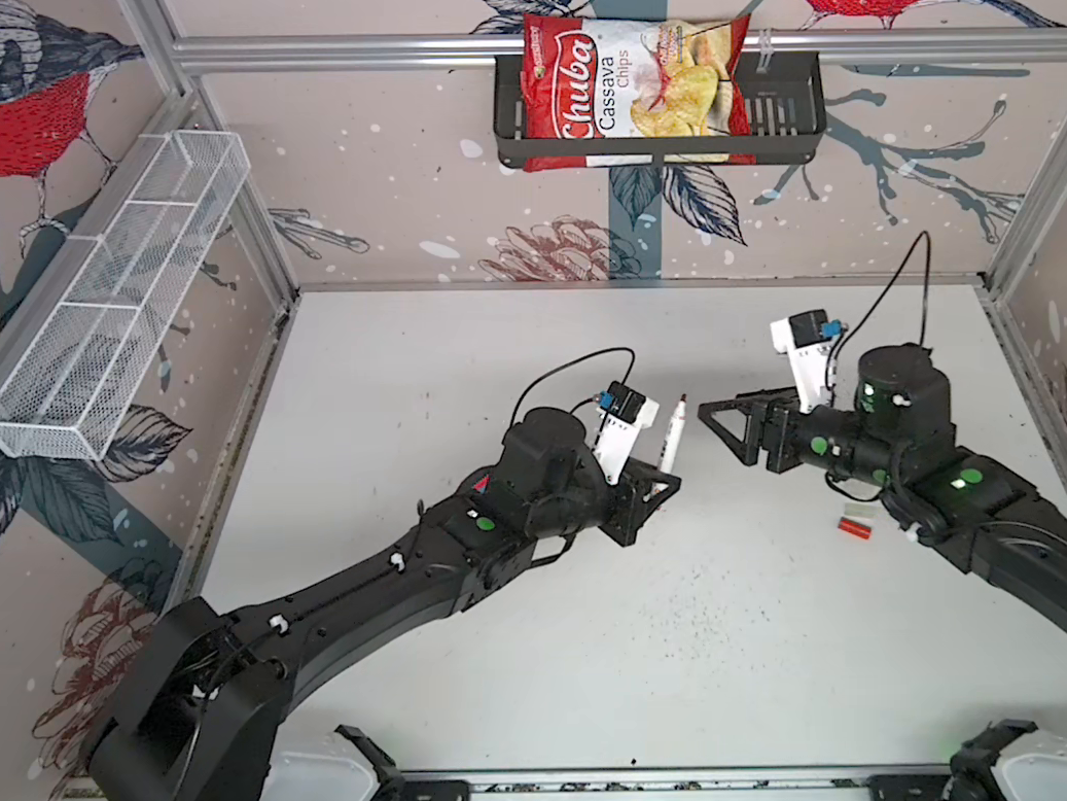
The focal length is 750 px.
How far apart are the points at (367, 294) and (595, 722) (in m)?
0.762
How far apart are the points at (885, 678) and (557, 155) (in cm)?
72.0
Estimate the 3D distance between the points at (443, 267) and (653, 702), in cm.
75.2
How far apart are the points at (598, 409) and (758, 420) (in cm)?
15.2
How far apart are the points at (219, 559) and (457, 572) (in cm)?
53.4
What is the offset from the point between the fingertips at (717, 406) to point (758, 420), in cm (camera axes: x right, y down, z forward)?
2.3, 0.6, -9.3
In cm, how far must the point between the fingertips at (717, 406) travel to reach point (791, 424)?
10.7
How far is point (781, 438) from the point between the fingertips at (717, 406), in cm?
11.3
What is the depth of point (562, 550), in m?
0.722
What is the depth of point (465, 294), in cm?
125.1
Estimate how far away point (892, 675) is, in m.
0.846
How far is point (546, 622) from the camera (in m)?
0.888
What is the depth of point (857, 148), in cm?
109.8
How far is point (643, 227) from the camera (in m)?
1.208
